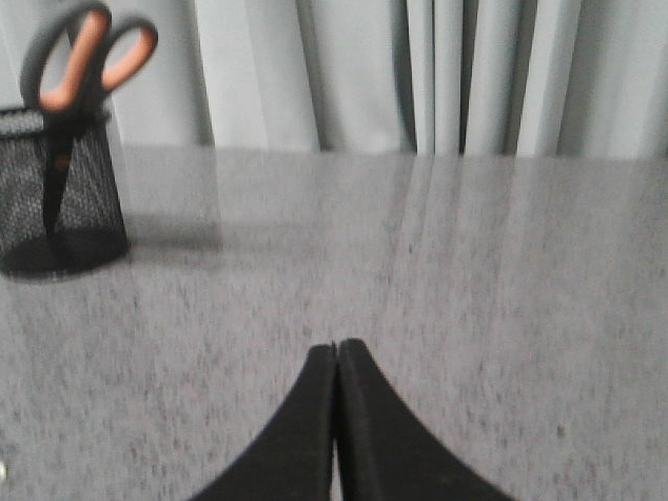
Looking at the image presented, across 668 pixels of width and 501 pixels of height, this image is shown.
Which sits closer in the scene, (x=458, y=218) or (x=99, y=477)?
(x=99, y=477)

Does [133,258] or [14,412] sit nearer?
[14,412]

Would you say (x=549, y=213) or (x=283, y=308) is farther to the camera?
(x=549, y=213)

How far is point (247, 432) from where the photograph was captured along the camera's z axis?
21.3 centimetres

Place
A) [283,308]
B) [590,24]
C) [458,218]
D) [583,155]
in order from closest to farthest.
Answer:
[283,308], [458,218], [590,24], [583,155]

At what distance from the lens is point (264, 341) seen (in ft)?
0.88

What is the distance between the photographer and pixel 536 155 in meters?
0.60

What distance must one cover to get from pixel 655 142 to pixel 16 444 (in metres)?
0.65

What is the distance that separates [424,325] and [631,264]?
0.534ft

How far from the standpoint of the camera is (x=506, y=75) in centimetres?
58.4

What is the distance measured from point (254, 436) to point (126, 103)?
53.4 cm

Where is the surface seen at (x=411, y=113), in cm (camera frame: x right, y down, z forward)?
(9.4, -16.6, 62.1)

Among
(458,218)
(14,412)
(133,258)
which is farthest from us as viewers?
(458,218)

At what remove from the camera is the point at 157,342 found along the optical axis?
0.881 ft

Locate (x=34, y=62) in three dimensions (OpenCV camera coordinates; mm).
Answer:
(-148, -93, 257)

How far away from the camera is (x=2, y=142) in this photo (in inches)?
10.85

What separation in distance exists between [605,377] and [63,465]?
0.23m

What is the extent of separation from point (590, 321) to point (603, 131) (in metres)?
0.40

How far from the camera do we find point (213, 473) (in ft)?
0.64

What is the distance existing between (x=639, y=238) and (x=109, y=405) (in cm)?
36.0

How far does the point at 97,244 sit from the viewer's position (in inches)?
13.59

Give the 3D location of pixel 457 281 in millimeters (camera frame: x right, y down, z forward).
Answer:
(78, 19, 324)

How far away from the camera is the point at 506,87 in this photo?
59.1 cm
